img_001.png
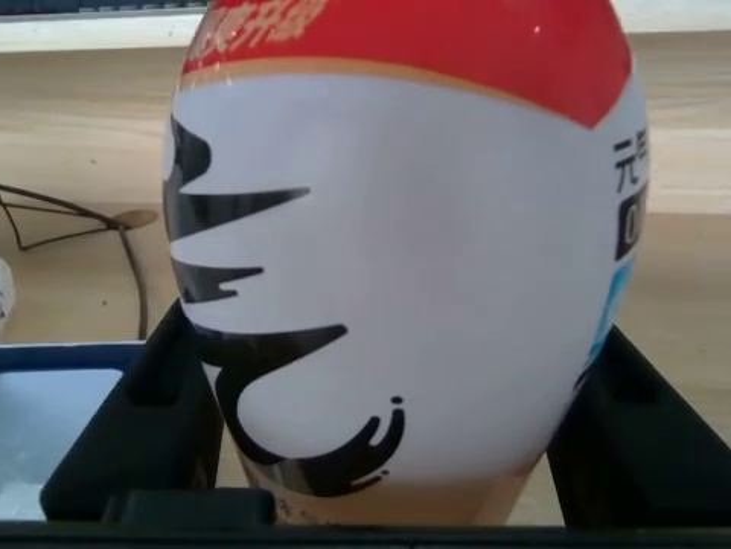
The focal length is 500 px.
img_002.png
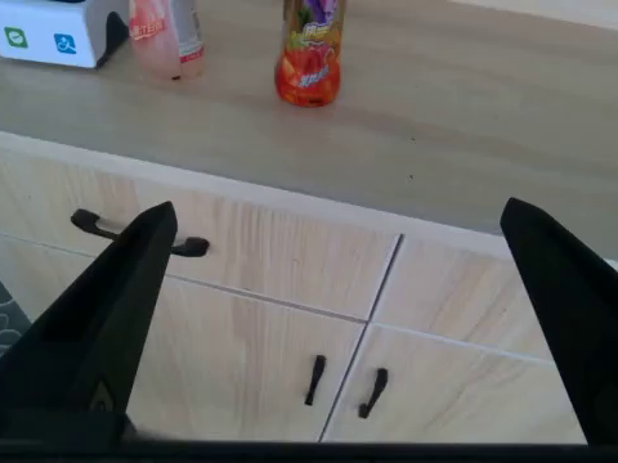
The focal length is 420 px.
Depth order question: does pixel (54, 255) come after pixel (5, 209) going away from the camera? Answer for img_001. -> no
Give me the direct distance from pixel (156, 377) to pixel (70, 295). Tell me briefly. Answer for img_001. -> Somewhere around 27.9 cm.
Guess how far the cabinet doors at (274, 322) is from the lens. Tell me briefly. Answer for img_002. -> It's about 45.9 cm away.
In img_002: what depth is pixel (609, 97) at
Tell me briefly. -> I'd estimate 38.4 cm.
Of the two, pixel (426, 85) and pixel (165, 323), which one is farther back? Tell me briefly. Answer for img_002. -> I think pixel (165, 323).
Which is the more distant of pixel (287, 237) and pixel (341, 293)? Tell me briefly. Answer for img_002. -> I think pixel (341, 293).
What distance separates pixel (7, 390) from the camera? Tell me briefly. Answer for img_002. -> About 6.3 cm from the camera.
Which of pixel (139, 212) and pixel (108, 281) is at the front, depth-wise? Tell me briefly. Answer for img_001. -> pixel (108, 281)
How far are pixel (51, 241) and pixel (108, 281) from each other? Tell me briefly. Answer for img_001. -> That's roughly 10.4 cm.
